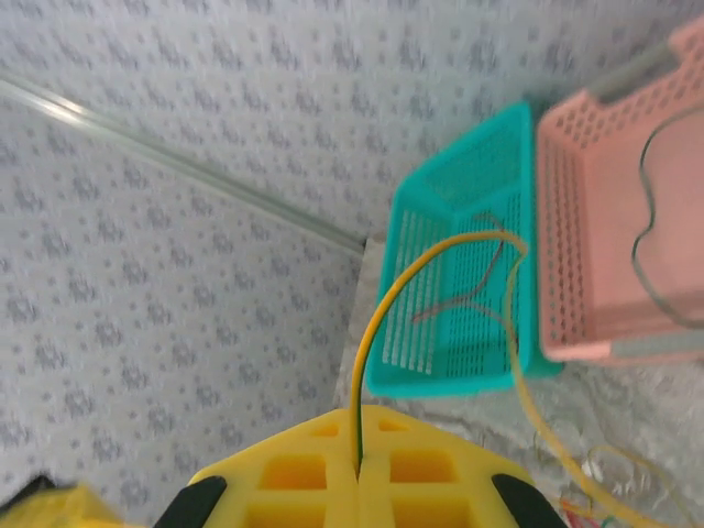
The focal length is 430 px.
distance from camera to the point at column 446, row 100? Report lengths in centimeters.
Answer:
Depth: 59.4 centimeters.
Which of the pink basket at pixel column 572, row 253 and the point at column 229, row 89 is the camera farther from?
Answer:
That would be the point at column 229, row 89.
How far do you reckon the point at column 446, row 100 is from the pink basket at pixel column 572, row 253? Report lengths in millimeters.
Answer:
Around 275 millimeters, point to point.
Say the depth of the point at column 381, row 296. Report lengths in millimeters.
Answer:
630 millimeters, roughly.
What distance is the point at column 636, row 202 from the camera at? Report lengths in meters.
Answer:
About 0.454 meters from the camera.
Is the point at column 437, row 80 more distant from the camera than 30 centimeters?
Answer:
Yes
